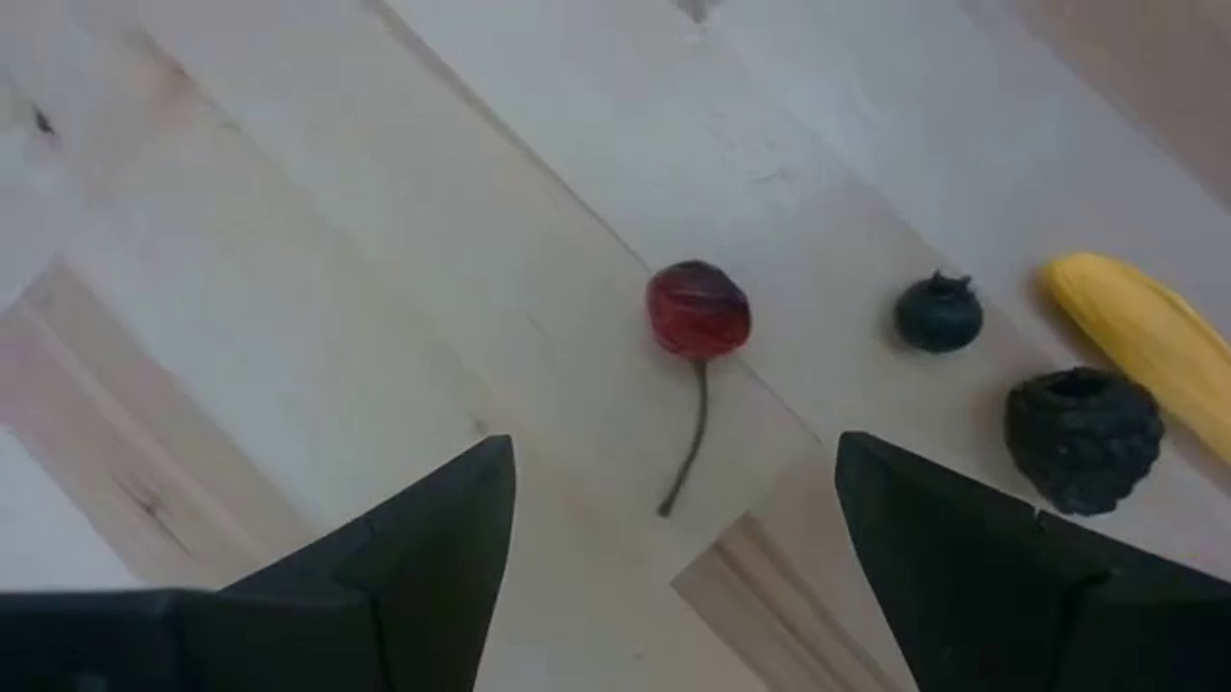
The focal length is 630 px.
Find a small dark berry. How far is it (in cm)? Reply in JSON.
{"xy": [939, 314], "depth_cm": 11.7}
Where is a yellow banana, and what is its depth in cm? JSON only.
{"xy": [1145, 345], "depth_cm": 11.5}
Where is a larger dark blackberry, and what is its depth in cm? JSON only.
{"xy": [1081, 437], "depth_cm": 10.6}
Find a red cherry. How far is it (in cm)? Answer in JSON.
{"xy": [697, 310], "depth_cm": 11.0}
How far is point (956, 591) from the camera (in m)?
0.075
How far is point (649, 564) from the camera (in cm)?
13.1
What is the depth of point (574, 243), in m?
0.133
